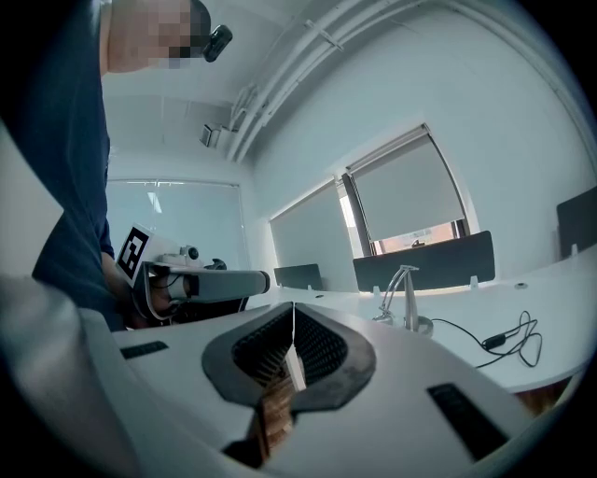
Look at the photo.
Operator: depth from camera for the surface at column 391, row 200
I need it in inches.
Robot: about 36.6in
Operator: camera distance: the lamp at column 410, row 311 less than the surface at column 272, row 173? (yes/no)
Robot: yes
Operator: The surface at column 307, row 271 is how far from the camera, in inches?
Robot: about 52.7in
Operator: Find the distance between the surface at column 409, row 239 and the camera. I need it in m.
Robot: about 1.094m
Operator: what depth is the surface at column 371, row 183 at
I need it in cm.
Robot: about 103.1cm
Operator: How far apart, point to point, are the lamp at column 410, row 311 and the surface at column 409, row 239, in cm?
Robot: about 100.8cm
